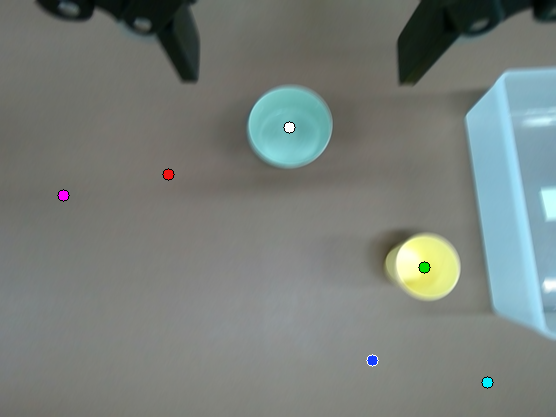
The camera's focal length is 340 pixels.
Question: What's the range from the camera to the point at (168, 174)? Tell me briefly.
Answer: The point at (168, 174) is at a depth of 52.3 cm.

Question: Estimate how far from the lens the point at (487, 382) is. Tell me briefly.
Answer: The point at (487, 382) sits 45.8 cm from the camera.

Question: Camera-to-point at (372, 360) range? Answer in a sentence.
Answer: Along the camera's viewing axis, the point at (372, 360) is 46.9 cm out.

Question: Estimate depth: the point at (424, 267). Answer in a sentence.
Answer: The camera is separated from the point at (424, 267) by 47.1 cm.

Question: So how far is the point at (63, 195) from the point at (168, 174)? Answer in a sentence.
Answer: A string stretched from the point at (63, 195) to the point at (168, 174) would measure 16.8 cm.

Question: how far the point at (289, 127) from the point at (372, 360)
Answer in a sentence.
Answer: The estimated distance from the point at (372, 360) to the point at (289, 127) is 36.1 cm.

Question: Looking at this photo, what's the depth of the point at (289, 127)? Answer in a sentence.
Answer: By my estimate, the point at (289, 127) is 52.1 cm from the camera.

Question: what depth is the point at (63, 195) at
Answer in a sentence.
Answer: Measured from the camera, the point at (63, 195) is 52.1 cm away.

